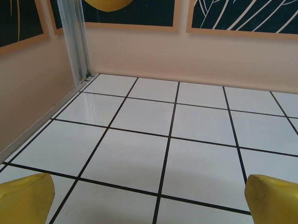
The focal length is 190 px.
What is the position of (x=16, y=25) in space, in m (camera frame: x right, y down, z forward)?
(-0.229, -0.149, 0.329)

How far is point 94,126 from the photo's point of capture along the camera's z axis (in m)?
0.314

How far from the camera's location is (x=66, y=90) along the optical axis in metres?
0.477

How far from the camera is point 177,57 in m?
0.474

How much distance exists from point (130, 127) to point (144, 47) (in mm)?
248

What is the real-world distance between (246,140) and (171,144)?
0.376 ft

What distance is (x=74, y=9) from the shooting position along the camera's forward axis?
1.455ft

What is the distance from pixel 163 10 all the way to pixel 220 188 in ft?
1.231

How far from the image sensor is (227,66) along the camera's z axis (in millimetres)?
461

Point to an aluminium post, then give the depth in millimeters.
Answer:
[76, 38], 476 millimeters

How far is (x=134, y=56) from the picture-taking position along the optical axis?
497 millimetres

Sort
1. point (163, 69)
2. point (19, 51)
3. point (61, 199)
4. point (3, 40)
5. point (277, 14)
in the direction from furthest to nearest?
point (163, 69) → point (277, 14) → point (19, 51) → point (3, 40) → point (61, 199)

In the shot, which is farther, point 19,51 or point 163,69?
point 163,69

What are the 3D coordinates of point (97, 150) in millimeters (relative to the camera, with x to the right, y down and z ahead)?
(-73, 54, 272)

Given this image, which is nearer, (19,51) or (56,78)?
(19,51)

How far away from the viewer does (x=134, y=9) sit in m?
0.437

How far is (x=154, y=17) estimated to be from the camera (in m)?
0.437

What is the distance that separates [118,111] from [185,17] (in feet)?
0.841
